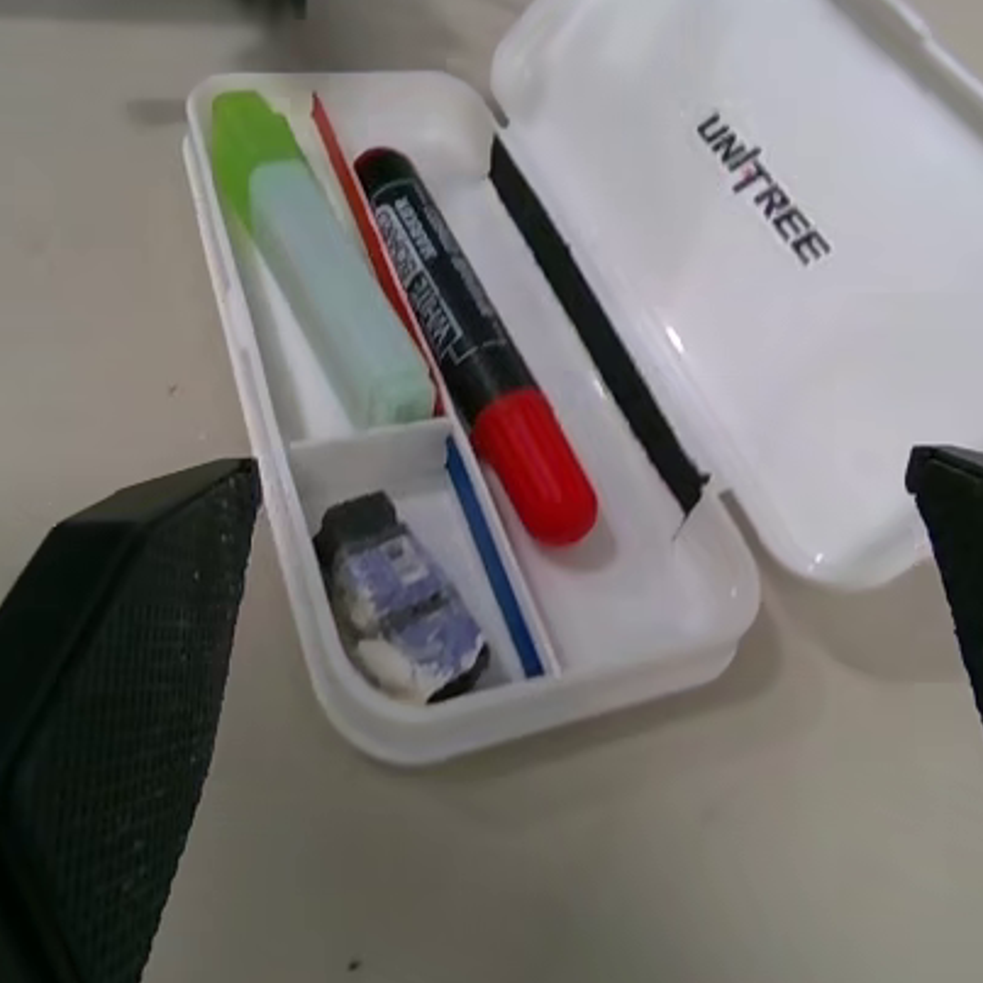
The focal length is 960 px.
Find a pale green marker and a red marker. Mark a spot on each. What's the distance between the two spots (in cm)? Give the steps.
Pale green marker: pixel (267, 184), depth ≈ 23.3 cm
Red marker: pixel (511, 420), depth ≈ 20.1 cm
Difference across the image ≈ 8.3 cm
Depth difference = 23.3 − 20.1 = 3.2 cm
Total distance = √(difference across the image² + depth difference²) = √(8.3² + 3.2²) = 8.9 cm
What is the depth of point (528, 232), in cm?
26.1
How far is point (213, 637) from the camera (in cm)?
8.9
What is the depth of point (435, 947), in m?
0.149
